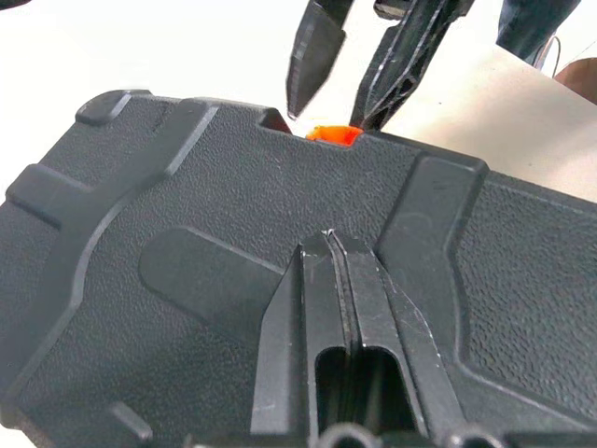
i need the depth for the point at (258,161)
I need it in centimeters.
around 14.5 cm

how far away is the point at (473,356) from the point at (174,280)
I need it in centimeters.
around 9.8 cm

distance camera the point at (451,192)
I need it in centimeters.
around 12.0 cm

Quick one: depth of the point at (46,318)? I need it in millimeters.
around 140 mm

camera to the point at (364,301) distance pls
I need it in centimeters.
around 6.6 cm

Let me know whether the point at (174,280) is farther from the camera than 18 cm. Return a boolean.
false

